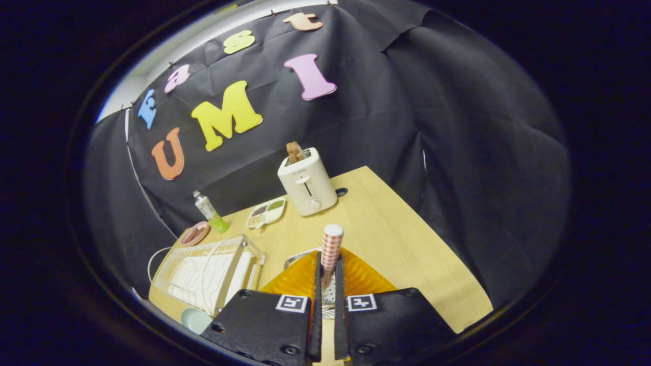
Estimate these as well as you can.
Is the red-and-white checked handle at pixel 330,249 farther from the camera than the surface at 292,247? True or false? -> false
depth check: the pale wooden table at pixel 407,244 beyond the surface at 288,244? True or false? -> false
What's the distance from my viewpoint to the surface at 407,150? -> Around 0.763 meters.
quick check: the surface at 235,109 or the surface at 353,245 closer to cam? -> Should be the surface at 353,245.
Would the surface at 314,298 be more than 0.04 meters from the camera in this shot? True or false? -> true
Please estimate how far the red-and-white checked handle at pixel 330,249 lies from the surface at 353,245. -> About 0.221 meters, straight-line.
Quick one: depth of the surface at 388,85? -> Roughly 0.619 meters from the viewpoint.
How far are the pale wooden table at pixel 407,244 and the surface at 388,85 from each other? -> approx 0.800 meters
